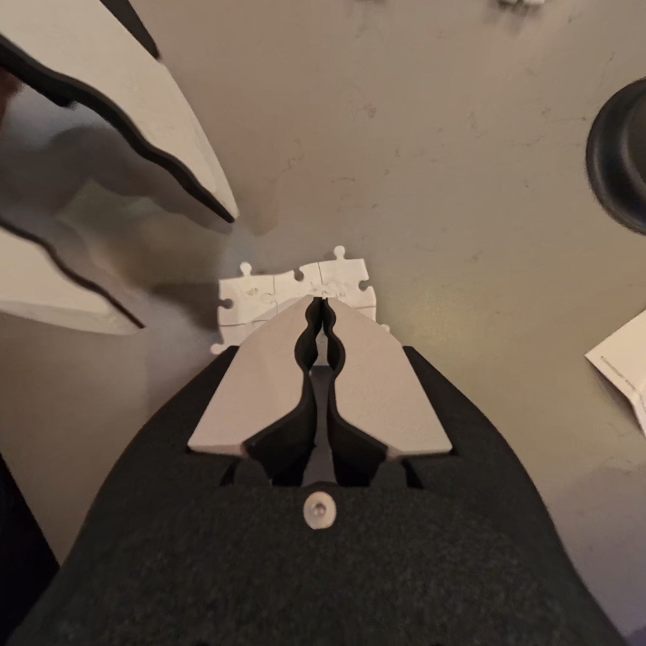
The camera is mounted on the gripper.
- Can you tell how far the point at (x=303, y=19) is from the camera? In inches, please. Format: JSON
- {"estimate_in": 6.1}
- How far does the camera sit from the white paper card near (x=625, y=367)? In inches, please. Format: JSON
- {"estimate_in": 5.9}
- Can you tell how far the point at (x=380, y=13) is from the camera? In inches, please. Format: JSON
- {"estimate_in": 6.1}
- Is the distance from the camera to the point at (x=433, y=400) smaller than the distance from the camera to the point at (x=628, y=612)? Format: JSON
- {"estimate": true}
